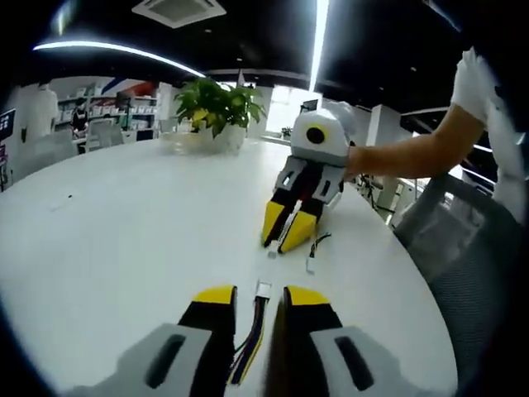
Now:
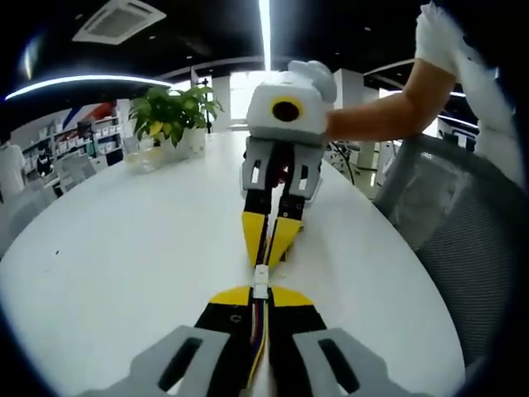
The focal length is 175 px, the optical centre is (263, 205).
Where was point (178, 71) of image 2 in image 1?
[226, 71]
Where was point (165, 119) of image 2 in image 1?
[211, 109]
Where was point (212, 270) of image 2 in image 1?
[240, 252]
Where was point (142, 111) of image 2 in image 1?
[189, 95]
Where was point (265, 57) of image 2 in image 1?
[311, 77]
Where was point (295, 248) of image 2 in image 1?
[321, 251]
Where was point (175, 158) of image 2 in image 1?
[210, 149]
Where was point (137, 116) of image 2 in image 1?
[183, 99]
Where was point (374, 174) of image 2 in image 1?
[390, 215]
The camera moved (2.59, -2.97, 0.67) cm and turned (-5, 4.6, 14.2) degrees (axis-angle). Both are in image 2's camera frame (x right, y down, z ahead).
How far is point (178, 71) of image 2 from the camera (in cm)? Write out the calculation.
In image 1: (226, 71)
Lens distortion: too large to triangulate
Depth ≈ 347.0 cm
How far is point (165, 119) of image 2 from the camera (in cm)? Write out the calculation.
In image 1: (211, 109)
Lens distortion: too large to triangulate
Depth ≈ 48.5 cm
